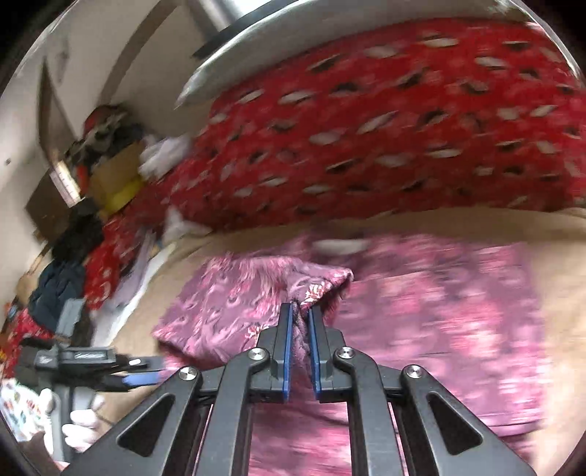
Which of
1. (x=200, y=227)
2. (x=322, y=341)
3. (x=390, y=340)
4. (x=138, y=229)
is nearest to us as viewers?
(x=322, y=341)

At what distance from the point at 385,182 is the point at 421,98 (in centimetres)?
15.0

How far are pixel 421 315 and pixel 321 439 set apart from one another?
140 millimetres

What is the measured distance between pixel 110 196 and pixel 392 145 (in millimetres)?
978

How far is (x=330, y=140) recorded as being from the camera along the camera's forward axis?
12.38 inches

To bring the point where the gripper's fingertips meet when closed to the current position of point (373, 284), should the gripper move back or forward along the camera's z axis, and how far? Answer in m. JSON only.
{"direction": "forward", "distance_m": 0.089}

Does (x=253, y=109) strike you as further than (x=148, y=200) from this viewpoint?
No

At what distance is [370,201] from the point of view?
0.362 meters

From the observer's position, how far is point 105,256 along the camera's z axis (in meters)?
0.656

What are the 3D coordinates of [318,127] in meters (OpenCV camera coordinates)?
(0.033, -0.184, 0.306)

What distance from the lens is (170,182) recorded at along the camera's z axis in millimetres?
546

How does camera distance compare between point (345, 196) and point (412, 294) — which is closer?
point (412, 294)

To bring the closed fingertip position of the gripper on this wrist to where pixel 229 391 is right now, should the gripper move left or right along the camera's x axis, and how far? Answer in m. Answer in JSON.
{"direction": "left", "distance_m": 0.021}

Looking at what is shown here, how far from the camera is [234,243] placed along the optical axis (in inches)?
17.18

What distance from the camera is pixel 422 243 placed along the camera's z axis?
22.1 cm

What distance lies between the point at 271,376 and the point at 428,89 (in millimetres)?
339

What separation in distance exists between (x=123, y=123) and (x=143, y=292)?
0.757 m

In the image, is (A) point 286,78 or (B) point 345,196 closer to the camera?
(A) point 286,78

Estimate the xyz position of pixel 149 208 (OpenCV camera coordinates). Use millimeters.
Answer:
(-526, -144, 675)

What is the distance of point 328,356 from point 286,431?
13.9 cm

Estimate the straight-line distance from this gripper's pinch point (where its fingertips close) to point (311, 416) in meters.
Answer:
0.109

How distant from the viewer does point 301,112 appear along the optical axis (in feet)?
0.975

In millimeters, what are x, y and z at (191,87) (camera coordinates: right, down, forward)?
(-179, -275, 279)

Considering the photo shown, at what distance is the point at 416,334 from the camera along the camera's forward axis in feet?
0.552

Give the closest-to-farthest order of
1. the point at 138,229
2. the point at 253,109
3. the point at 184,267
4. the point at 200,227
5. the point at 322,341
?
the point at 322,341, the point at 253,109, the point at 184,267, the point at 200,227, the point at 138,229

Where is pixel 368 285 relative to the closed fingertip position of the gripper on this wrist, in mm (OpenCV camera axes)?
(73, 2, 91)

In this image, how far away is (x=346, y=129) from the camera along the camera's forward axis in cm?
29.3
